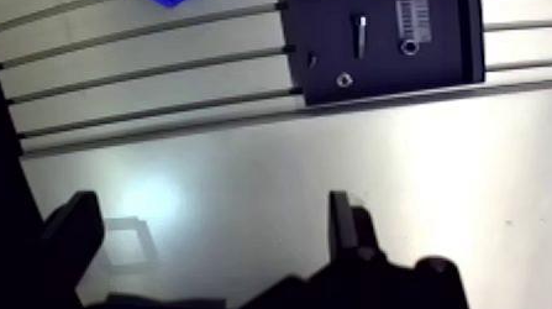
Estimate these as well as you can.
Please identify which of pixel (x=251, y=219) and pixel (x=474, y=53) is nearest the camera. pixel (x=474, y=53)
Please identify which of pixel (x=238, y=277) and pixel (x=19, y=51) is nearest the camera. pixel (x=19, y=51)
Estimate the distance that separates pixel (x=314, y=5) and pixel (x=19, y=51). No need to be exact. 15 inches
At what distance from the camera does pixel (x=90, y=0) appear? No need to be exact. 20 inches
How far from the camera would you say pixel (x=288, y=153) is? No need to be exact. 22 inches
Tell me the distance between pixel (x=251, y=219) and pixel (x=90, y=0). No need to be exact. 13 inches
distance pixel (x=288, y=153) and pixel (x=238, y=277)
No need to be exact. 8 inches
